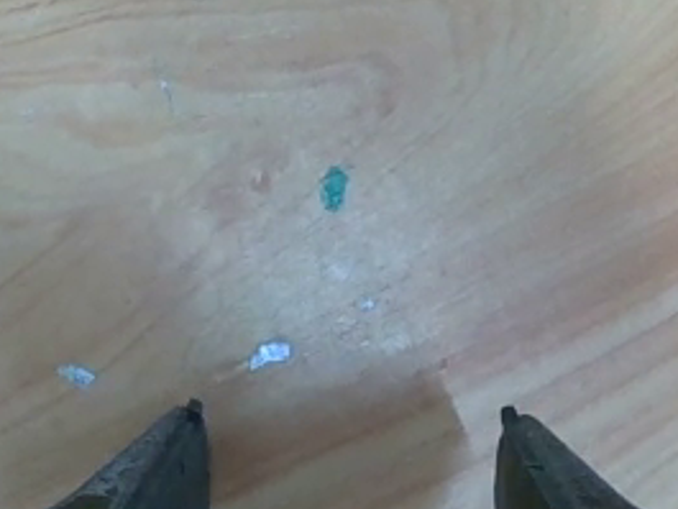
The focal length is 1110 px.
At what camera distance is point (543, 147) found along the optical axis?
16.6 cm

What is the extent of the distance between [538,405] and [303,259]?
0.138ft

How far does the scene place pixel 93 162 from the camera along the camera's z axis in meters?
0.15

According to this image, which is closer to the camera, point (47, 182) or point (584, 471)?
point (584, 471)

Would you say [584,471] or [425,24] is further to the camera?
[425,24]

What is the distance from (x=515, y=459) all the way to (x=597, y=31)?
73 millimetres

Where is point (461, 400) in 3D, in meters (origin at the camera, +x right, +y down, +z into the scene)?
(0.018, 0.022, 0.162)

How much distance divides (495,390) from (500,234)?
0.91 inches

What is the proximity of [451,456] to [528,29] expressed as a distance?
0.212 feet

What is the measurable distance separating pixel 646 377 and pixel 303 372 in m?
0.05

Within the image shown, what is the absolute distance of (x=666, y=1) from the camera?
0.17m

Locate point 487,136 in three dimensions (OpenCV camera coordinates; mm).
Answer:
(22, -17, 164)

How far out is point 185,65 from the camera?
0.15 metres

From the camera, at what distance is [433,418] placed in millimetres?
161

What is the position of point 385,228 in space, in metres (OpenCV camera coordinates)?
(0.007, -0.004, 0.160)

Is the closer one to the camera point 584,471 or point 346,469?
point 584,471

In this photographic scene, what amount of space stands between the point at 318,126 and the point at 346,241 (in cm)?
1.7

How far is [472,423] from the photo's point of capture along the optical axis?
16.3cm

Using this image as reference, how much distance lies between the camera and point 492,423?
16.4cm

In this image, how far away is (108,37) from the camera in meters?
0.15

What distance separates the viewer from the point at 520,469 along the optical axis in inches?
4.82
